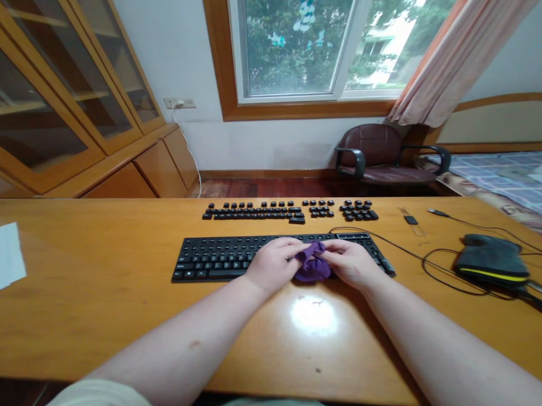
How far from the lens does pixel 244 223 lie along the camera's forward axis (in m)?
0.49

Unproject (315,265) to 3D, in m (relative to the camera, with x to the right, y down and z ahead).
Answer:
(0.070, 0.136, 0.314)

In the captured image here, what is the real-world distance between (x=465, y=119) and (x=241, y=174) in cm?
172.7

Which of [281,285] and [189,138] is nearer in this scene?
[281,285]

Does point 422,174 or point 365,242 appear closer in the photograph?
point 365,242

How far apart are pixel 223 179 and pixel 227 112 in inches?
31.71

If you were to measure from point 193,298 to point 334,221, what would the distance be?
40.5 cm

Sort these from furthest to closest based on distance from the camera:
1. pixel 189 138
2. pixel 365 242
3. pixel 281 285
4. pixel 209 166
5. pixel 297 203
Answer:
pixel 209 166 > pixel 189 138 > pixel 297 203 > pixel 365 242 > pixel 281 285

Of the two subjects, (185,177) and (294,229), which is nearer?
(294,229)

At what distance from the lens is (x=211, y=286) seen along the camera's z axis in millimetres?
348

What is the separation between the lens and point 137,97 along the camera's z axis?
125.2cm

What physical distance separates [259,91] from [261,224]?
1443 millimetres

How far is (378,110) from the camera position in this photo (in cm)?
148.7

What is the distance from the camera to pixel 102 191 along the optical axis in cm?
71.7

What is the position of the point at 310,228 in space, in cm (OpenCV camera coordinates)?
(9.7, 8.7, 48.7)

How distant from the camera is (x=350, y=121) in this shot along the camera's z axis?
5.233ft

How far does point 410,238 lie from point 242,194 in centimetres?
142.0

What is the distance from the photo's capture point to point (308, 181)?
6.490 ft

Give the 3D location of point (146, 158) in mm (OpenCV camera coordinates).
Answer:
(-737, -355, 994)

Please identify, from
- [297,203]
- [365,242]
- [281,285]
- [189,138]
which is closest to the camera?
[281,285]

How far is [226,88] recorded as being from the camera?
127.4 cm

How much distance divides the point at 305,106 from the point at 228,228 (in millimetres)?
1502

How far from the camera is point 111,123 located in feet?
4.59
